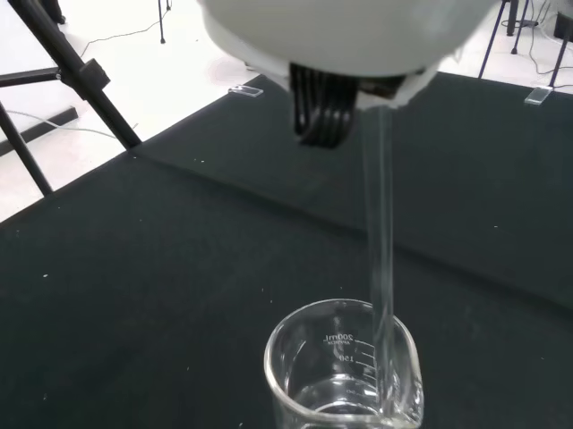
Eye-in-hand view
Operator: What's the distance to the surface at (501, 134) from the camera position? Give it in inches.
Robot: about 22.3in
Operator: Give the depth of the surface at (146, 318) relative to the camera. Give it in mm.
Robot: about 404mm
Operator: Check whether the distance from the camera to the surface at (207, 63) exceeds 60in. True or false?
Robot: true
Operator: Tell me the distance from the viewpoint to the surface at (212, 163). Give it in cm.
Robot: about 57.4cm
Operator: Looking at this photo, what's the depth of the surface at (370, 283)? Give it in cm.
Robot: about 41.0cm
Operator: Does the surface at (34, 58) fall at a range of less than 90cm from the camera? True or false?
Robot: false
